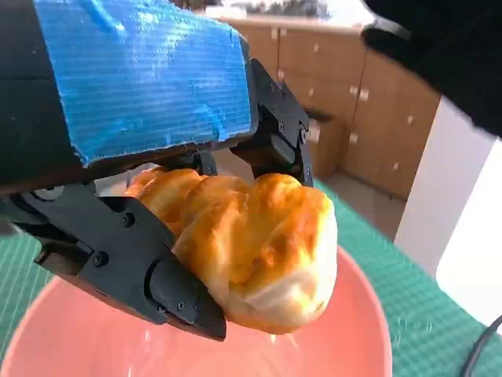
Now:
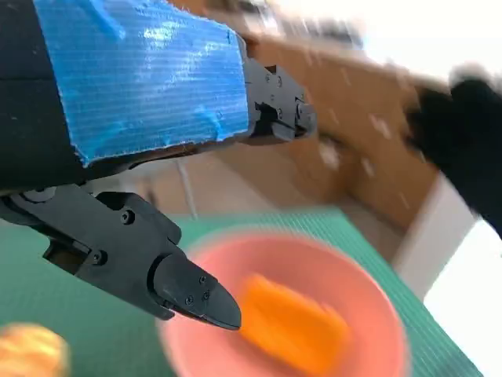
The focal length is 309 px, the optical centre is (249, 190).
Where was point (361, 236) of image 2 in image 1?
[343, 203]
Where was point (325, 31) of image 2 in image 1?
[286, 4]
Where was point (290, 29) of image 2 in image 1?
[254, 10]
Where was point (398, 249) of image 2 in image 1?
[396, 218]
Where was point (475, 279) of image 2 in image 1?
[481, 235]
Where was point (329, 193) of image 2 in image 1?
[318, 172]
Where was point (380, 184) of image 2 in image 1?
[368, 155]
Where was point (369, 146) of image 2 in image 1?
[351, 117]
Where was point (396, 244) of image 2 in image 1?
[394, 213]
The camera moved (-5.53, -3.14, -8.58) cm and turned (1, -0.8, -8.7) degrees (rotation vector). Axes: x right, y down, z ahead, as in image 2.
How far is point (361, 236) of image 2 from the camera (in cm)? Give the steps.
In image 1: (343, 203)
Lens distortion: small
With the camera's turn undone = (343, 203) rotated by (-1, 0.8, 8.7) degrees = (344, 223)
Shift in x = 344 - 361 = -17 px
Pixels from centre = 344 - 249 = 95 px
Depth = (focal length * move right - pixels from centre * move ahead) / shift = (309 * (-5.53) - 95 * (-8.58)) / (-17) = (-1708.77 - (-815.1)) / (-17) = -893.67 / (-17) = 52.6 cm
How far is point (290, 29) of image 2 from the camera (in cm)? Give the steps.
In image 1: (254, 10)
Lens distortion: small
With the camera's turn undone = (254, 10) rotated by (-1, 0.8, 8.7) degrees = (285, 20)
Shift in y = 20 - 29 = -9 px, too small to triangulate
Depth: about 257.2 cm
